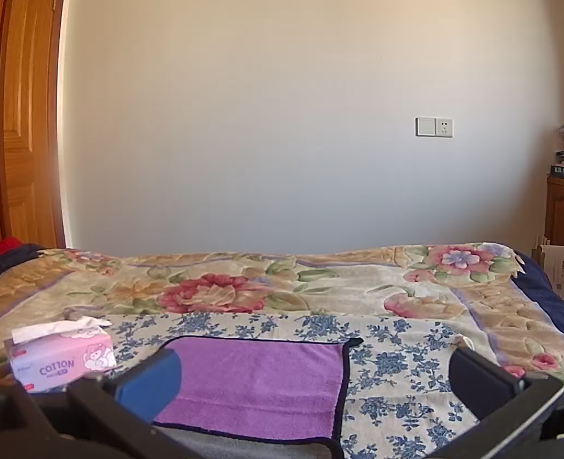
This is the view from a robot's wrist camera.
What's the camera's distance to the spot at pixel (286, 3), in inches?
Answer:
66.1 inches
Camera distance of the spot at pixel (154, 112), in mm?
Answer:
1864 millimeters
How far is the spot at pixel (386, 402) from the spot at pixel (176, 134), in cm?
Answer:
170.7 centimeters
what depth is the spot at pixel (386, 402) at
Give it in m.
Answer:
0.416 meters
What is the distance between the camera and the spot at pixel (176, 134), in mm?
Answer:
1869 millimeters
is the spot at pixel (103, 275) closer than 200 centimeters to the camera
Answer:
yes
